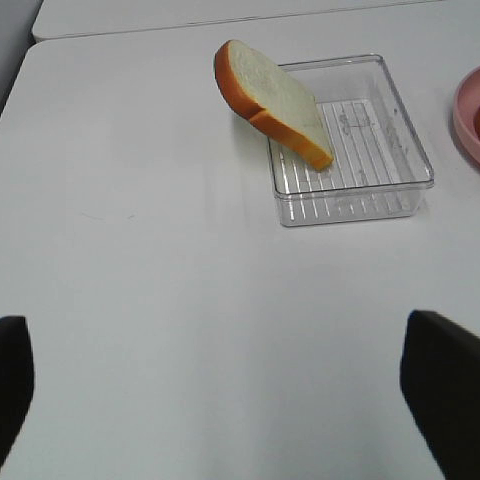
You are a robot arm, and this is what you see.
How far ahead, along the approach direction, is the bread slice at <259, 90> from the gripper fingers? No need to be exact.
Approx. 14 in.
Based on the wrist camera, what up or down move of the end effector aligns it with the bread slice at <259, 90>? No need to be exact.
Should be 1 in up.
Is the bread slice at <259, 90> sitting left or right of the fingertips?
Easy: right.
